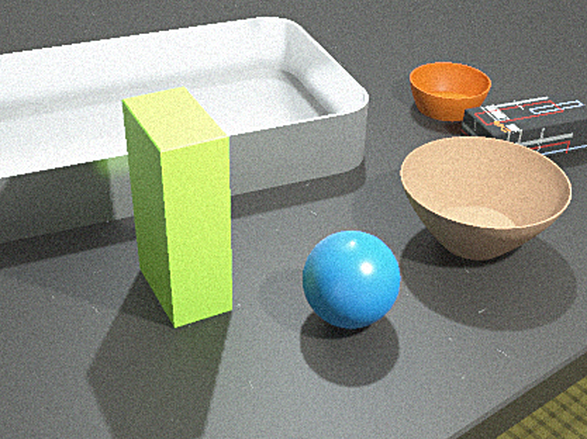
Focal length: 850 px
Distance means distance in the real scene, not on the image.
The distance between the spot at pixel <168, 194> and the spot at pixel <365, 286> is 118 mm.
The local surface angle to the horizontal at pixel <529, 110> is 0 deg.
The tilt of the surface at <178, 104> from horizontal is 0 deg.
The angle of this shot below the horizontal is 36 deg.
